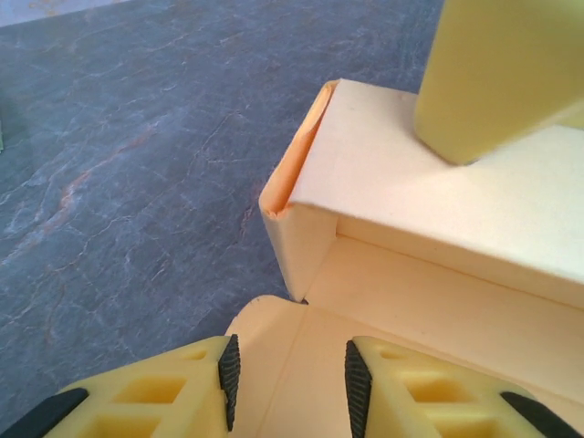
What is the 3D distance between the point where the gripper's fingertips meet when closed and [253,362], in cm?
6.3

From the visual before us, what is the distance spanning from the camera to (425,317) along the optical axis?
6.48 inches

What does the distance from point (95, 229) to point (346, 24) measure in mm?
328

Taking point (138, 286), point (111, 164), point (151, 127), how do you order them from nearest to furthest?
point (138, 286) < point (111, 164) < point (151, 127)

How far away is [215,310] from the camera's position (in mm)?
166

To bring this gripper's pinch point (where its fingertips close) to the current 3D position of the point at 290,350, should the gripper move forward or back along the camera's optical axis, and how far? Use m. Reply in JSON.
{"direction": "forward", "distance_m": 0.059}

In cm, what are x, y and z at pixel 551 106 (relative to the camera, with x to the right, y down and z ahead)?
(4.6, -2.0, 6.1)

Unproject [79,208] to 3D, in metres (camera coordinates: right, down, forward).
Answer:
(-0.119, -0.006, 0.204)

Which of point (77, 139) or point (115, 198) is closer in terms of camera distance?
point (115, 198)

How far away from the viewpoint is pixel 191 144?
244 millimetres

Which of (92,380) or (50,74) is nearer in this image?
(92,380)

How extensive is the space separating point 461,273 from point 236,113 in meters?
0.187

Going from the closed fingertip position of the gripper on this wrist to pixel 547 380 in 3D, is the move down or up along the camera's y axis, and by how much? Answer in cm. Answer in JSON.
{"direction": "down", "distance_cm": 3.2}

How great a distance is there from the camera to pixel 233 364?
0.089 meters

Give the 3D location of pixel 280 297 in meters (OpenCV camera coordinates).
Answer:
(-0.003, 0.037, 0.170)

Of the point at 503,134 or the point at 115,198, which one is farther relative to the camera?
the point at 115,198

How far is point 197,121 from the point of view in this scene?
0.260 meters

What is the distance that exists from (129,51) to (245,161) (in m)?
0.191

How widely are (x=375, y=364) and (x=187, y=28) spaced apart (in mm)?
385

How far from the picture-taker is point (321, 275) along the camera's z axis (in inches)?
6.93

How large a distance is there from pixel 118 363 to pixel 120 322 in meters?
0.019

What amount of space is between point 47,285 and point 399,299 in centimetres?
16.9

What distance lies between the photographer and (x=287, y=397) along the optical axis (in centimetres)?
14.1

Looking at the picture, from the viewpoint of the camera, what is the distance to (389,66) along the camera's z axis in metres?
0.322

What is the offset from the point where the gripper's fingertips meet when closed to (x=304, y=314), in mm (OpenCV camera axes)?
(6, 8, 70)

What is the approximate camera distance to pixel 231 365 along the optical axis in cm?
8.8

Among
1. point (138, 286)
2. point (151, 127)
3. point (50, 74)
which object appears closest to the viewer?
point (138, 286)
